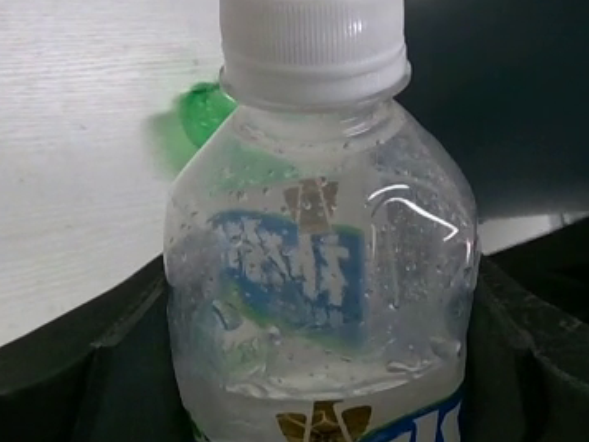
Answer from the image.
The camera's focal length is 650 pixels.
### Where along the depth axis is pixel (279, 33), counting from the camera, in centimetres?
10.2

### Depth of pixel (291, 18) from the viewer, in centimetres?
10.1

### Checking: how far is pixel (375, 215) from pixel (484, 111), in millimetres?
366

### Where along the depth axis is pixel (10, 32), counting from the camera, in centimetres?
40.2

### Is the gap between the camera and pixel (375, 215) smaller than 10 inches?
yes

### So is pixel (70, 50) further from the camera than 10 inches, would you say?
yes

